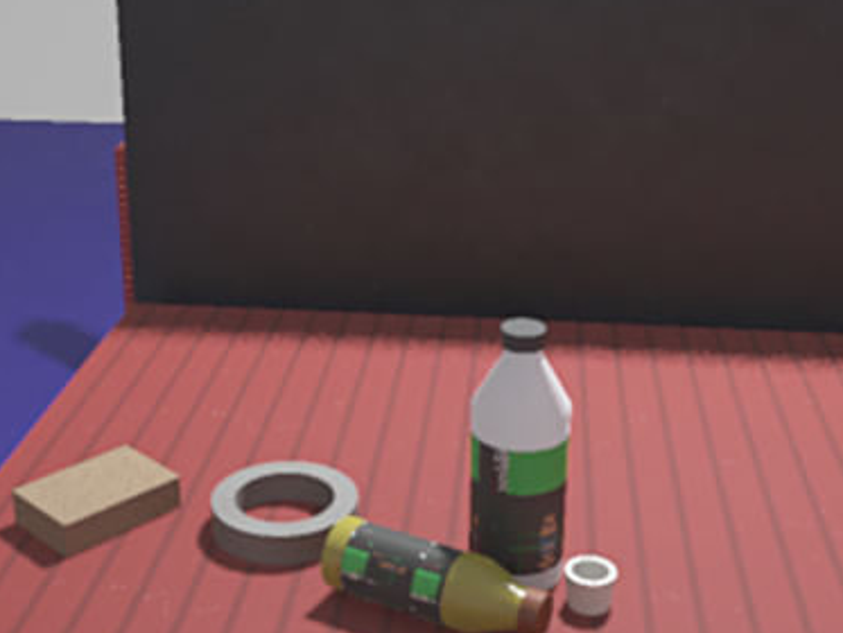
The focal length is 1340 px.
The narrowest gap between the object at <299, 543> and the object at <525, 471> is 90 mm.
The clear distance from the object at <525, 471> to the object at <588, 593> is 13 mm.
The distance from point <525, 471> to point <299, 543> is 179 mm.
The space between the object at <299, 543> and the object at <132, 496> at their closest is 32 mm.
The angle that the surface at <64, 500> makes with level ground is 0 deg.
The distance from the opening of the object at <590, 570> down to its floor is 22 mm.
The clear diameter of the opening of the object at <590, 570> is 27 mm.
